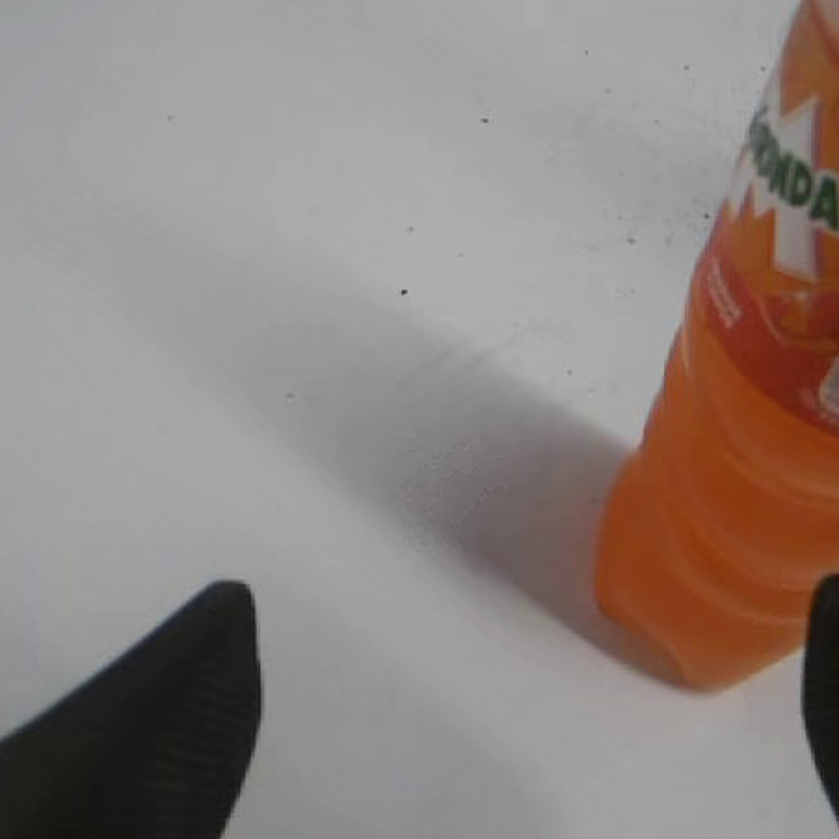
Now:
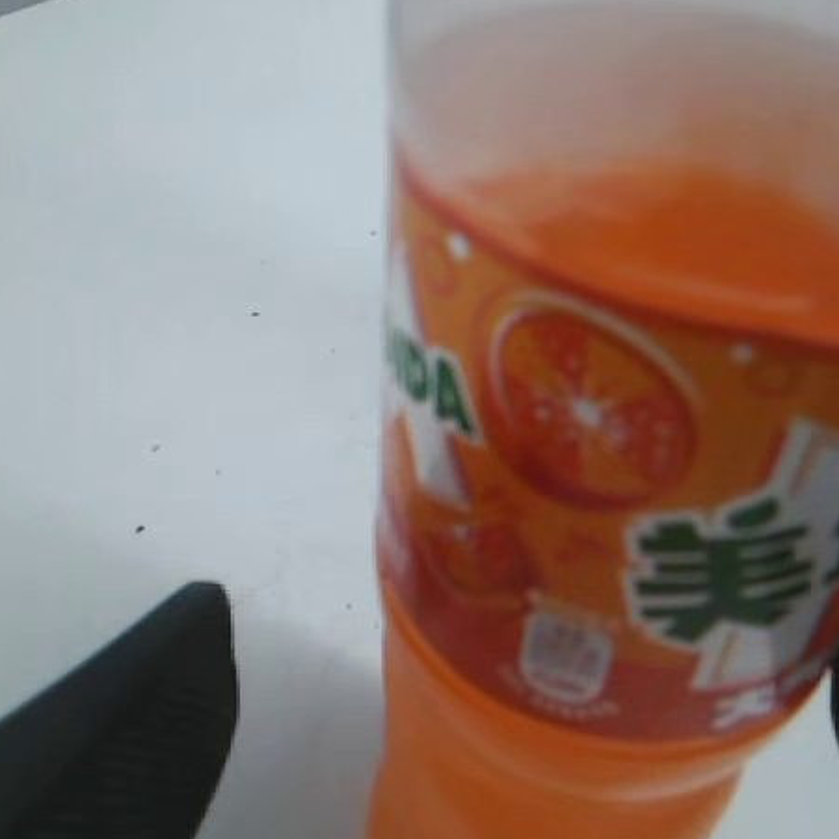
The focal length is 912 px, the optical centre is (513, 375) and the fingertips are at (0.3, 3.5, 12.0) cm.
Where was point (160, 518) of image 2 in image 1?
[419, 286]
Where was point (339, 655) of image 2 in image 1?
[560, 408]
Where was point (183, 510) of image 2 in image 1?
[435, 283]
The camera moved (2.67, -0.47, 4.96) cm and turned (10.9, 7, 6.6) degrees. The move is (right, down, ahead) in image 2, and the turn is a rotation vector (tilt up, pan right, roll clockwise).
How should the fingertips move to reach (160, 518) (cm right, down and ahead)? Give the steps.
In image 1: (419, 286)
Lens distortion: small
Corrected for the turn = (419, 286) rotated by (-10.9, -7, -6.6) degrees = (304, 478)
Parallax in x = 304 − 160 = 144 px
Pixels from centre = 304 − 513 = -209 px
Depth = (focal length × move right − pixels from centre × move ahead) ÷ parallax = (912 × 2.67 − (-209) × 4.96) ÷ 144 = (2435.04 − (-1036.64)) ÷ 144 = 3471.68 ÷ 144 = 24.1 cm
Right of the camera = (x − centre x) × depth ÷ focal length = (160 − 513) × 24.1 ÷ 912 = -9.3 cm
Down from the camera = (y − centre y) × depth ÷ focal length = (518 − 375) × 24.1 ÷ 912 = 3.8 cm
From the fingertips = (right, down, depth) − fingertips = (-9.3, 3.8, 24.1) − (0.3, 3.5, 12.0) = (-9.6, 0.3, 12.1) cm
Is that point where the fingertips would close? no
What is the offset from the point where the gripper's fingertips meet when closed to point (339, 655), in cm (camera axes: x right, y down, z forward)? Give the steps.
In image 1: (560, 408)
Lens distortion: small
Corrected for the turn = (560, 408) rotated by (-10.9, -7, -6.6) degrees = (462, 586)
Parallax in x = 462 − 339 = 123 px
Pixels from centre = 462 − 513 = -51 px
Depth = (focal length × move right − pixels from centre × move ahead) ÷ parallax = (912 × 2.67 − (-51) × 4.96) ÷ 123 = (2435.04 − (-252.96)) ÷ 123 = 2688 ÷ 123 = 21.9 cm
Right of the camera = (x − centre x) × depth ÷ focal length = (339 − 513) × 21.9 ÷ 912 = -4.2 cm
Down from the camera = (y − centre y) × depth ÷ focal length = (655 − 375) × 21.9 ÷ 912 = 6.7 cm
From the fingertips = (right, down, depth) − fingertips = (-4.2, 6.7, 21.9) − (0.3, 3.5, 12.0) = (-4.5, 3.2, 9.9) cm
Is that point where the fingertips would close? no
